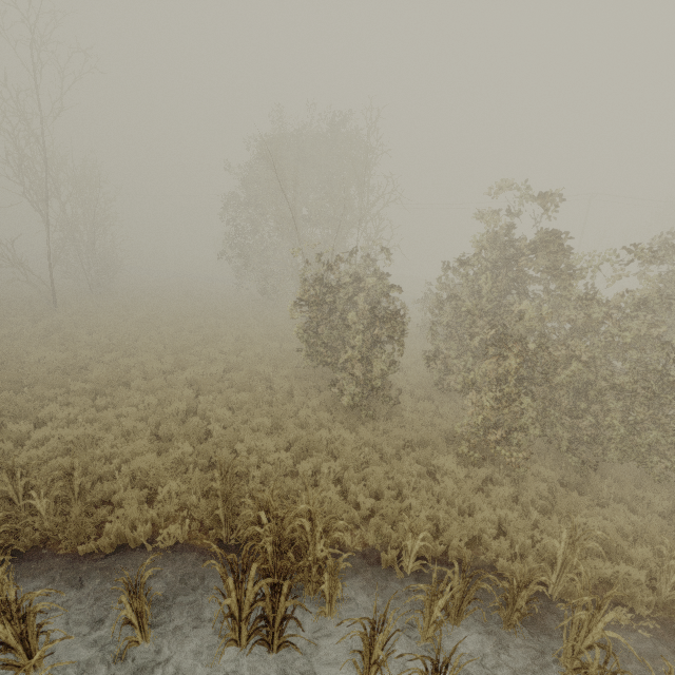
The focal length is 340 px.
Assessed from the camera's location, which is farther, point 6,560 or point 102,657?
point 6,560

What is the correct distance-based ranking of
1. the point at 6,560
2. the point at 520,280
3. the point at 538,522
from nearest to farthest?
the point at 6,560, the point at 538,522, the point at 520,280

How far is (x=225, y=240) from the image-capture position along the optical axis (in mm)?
25203

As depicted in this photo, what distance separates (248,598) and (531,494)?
6.30 meters

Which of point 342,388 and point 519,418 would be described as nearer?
point 519,418

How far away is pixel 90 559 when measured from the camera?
18.7 feet

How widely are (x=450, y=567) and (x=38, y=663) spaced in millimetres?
6070

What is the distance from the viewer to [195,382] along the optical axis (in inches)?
490

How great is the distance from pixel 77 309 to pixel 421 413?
22.5m

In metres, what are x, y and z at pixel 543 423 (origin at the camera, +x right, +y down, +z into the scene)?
(5.00, 2.09, 8.19)

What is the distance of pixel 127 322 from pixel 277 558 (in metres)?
19.0

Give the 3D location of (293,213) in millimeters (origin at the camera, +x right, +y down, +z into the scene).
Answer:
(-2027, -5740, 15633)

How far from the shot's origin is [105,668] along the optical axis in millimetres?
4422

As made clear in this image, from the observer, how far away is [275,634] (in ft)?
14.7

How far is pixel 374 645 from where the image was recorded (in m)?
4.12

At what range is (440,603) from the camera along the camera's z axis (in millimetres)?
4414

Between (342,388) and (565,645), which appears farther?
(342,388)

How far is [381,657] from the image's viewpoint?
4.75m

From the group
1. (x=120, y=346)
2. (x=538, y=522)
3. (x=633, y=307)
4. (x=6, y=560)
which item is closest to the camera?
(x=6, y=560)

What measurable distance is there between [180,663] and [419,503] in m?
4.67

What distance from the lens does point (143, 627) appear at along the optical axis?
451cm

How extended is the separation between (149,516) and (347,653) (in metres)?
4.17

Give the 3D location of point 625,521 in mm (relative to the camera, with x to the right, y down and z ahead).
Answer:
(6076, 3877, 7109)
